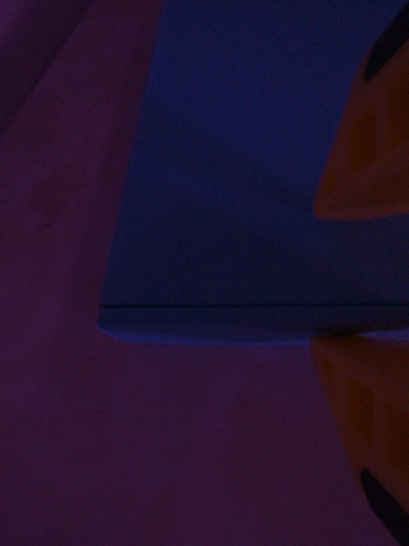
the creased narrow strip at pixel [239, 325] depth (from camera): 0.084 metres.
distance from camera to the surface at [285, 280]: 0.086 metres.
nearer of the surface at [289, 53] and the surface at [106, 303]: The surface at [106, 303].
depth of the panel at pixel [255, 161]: 0.103 metres.
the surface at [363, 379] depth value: 0.064 metres.
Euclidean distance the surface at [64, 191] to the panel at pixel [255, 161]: 0.104 metres.
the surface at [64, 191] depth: 0.163 metres.
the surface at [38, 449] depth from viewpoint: 0.112 metres.
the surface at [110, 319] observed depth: 0.091 metres.
